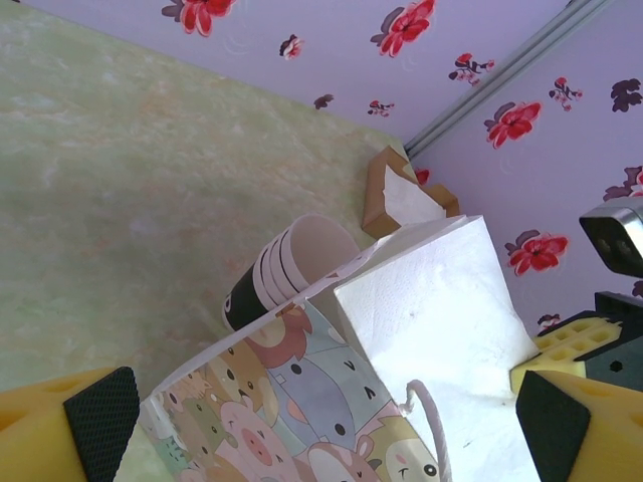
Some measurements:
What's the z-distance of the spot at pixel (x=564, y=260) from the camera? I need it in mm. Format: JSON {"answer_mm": 737}
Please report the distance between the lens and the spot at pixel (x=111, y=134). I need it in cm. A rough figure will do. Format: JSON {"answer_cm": 47}
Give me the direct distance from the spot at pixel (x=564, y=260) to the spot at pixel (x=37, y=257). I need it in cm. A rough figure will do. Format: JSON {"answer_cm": 81}
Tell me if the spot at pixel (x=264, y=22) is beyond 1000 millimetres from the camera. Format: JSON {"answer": false}
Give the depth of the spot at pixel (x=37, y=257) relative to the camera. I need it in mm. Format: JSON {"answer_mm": 361}
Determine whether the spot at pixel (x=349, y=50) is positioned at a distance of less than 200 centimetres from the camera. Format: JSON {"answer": true}
